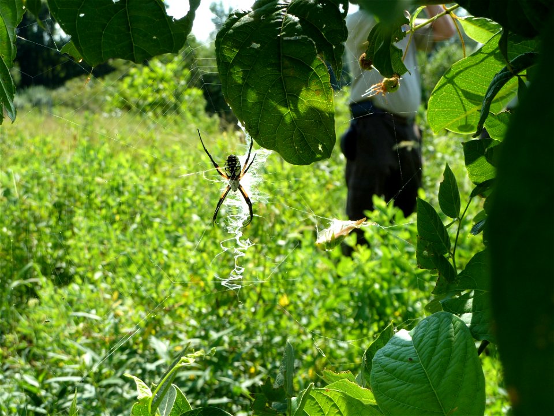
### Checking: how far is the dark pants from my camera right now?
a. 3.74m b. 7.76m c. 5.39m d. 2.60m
a

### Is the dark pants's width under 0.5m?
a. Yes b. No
a

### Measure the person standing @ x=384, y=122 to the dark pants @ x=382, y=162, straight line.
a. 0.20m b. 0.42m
a

